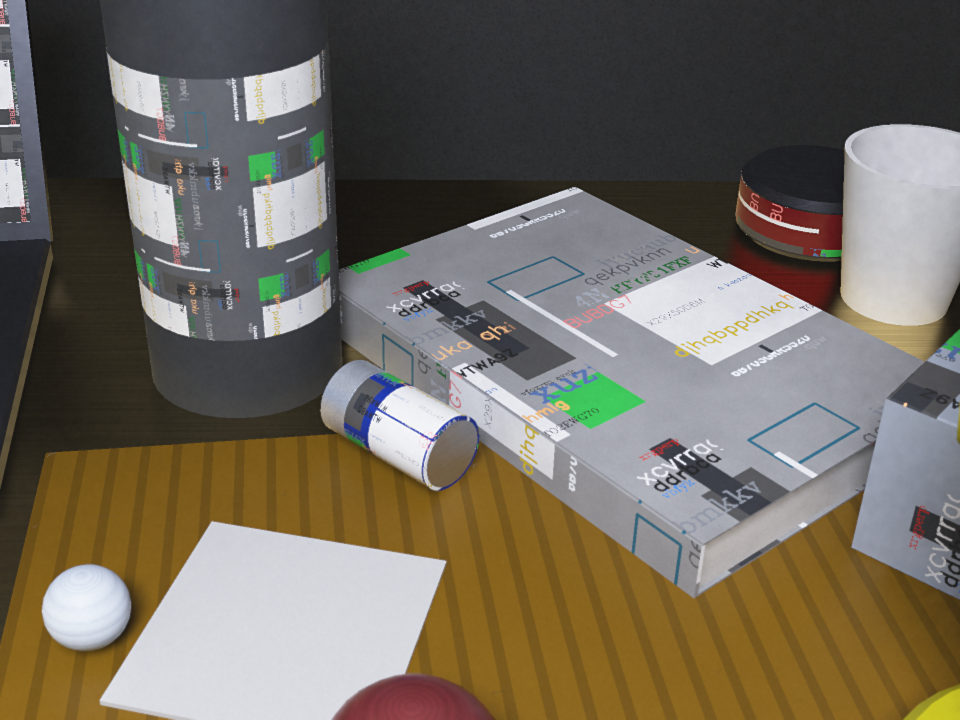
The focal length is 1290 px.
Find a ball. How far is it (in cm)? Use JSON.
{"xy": [86, 607], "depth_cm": 42.9}
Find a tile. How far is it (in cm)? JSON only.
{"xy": [275, 628], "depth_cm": 45.4}
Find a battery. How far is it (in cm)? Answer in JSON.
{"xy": [400, 424], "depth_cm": 51.5}
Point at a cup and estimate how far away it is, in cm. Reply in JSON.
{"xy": [901, 223], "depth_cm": 60.8}
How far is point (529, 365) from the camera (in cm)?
55.8
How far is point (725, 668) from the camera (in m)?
0.45
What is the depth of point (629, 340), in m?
0.58
